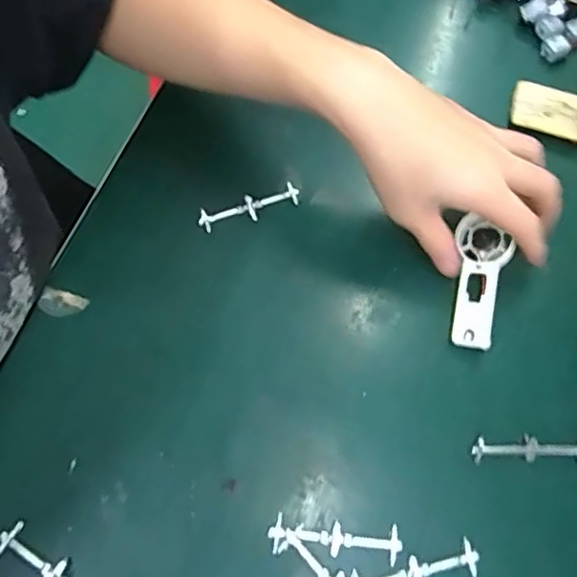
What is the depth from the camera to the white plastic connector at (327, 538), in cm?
32.3
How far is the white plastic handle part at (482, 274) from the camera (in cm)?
39.4
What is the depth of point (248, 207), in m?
0.414
